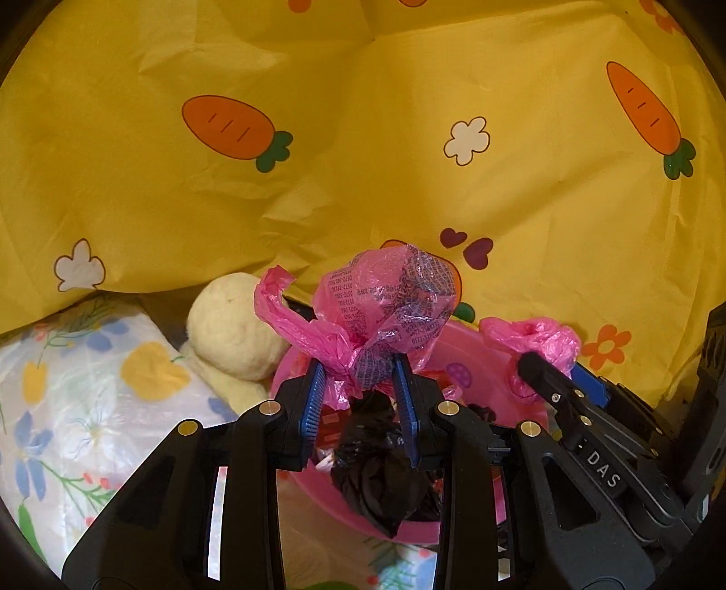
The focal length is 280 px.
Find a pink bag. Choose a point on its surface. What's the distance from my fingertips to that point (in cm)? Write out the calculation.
Where the fingertips would meet: at (358, 361), depth ~ 13.1 cm
Pink bag: at (391, 302), depth ~ 10.4 cm
Forward = object depth - fingertip depth = 10.4 - 13.1 = -2.7 cm
Right of the fingertips ~ 1.3 cm
Down from the fingertips ~ -3.0 cm
Distance = sqrt(forward**2 + right**2 + down**2) = sqrt((-2.7)**2 + 1.3**2 + (-3.0)**2) = 4.2 cm
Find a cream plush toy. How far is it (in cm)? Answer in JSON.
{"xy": [230, 347], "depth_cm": 28.4}
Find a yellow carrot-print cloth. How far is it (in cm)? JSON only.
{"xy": [545, 146], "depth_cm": 23.7}
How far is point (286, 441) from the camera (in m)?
0.069
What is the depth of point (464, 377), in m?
0.295
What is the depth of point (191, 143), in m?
0.263
